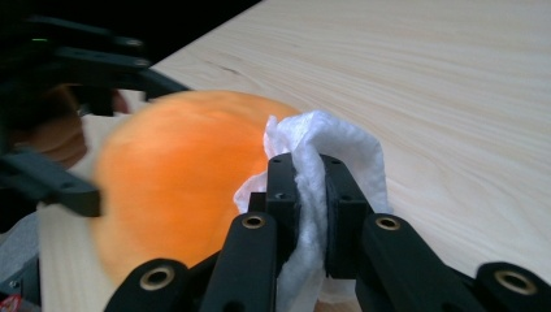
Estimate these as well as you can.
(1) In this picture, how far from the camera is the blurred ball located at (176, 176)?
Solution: ~0.106 m
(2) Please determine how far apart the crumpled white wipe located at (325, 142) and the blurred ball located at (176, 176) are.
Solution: ~0.058 m
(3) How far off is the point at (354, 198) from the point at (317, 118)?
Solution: ~0.046 m
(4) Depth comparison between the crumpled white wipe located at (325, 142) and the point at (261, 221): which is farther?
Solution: The crumpled white wipe located at (325, 142)
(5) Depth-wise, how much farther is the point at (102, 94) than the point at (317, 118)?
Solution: ~0.060 m
